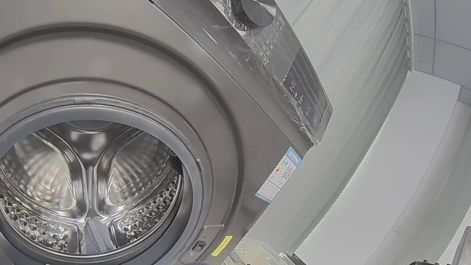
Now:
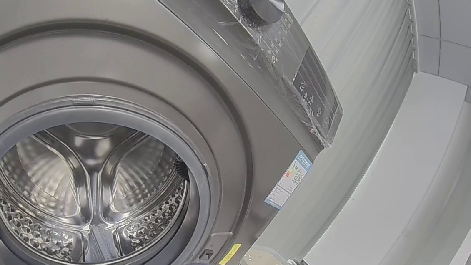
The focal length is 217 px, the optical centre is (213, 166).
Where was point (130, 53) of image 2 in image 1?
[128, 54]
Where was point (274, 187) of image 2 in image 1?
[264, 182]
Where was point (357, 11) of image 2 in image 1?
[352, 9]
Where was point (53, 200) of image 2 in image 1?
[49, 194]
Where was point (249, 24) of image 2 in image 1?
[242, 27]
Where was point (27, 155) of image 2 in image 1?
[23, 149]
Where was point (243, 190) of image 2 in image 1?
[234, 185]
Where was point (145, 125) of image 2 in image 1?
[142, 123]
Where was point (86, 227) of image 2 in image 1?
[82, 220]
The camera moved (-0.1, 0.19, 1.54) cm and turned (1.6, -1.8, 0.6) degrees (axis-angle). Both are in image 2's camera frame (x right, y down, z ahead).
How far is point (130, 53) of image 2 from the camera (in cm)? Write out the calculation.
Same point in image 1: (128, 54)
Lens distortion: too large to triangulate
Depth ≈ 18.4 cm
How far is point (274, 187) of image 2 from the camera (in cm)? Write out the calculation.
Same point in image 1: (264, 182)
Lens distortion: small
Without the rotation = (264, 182) rotated by (-1.6, 1.8, -0.6) degrees = (272, 188)
Disparity in x = 272 - 274 = -2 px, too small to triangulate
Depth ≈ 36.8 cm
